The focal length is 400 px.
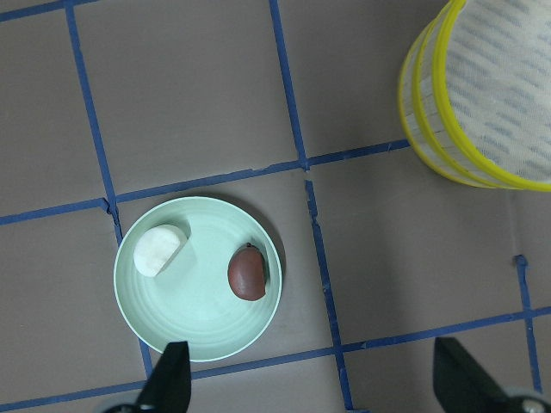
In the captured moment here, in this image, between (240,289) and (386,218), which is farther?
(386,218)

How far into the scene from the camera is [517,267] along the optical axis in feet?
1.62

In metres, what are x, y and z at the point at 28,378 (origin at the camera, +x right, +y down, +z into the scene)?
(-0.320, 0.219, 0.511)

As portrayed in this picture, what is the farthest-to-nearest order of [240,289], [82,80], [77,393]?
1. [77,393]
2. [82,80]
3. [240,289]

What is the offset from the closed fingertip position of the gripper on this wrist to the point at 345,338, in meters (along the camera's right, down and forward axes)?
(0.073, 0.107, 0.343)

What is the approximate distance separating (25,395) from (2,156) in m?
0.31

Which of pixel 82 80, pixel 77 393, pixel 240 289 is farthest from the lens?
pixel 77 393

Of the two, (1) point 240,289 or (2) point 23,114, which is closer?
(1) point 240,289

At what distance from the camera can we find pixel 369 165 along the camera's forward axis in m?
0.49

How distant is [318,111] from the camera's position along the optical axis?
0.48m

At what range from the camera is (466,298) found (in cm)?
49.7

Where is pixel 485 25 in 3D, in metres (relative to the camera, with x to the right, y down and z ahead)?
(0.201, -0.178, 0.386)

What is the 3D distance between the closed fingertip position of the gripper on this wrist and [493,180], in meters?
0.29

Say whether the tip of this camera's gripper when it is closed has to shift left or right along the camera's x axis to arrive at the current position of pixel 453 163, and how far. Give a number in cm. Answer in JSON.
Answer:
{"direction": "right", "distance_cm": 15.9}

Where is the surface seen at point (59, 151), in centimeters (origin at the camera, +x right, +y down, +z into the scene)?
(-26.7, -6.9, 48.8)

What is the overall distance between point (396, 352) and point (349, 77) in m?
0.35

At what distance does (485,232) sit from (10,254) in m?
0.59

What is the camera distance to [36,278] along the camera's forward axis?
50.1 cm

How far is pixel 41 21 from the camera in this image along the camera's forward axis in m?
0.47

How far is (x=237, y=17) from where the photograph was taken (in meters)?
0.47

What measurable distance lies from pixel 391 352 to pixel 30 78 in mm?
557

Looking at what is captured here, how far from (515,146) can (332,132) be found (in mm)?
193

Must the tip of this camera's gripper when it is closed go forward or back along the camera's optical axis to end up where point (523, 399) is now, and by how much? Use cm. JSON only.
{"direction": "back", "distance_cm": 5.4}

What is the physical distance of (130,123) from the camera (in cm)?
48.4

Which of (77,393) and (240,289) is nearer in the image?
(240,289)

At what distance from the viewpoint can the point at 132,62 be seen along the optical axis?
0.48m

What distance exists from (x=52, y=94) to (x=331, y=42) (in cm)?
34.1
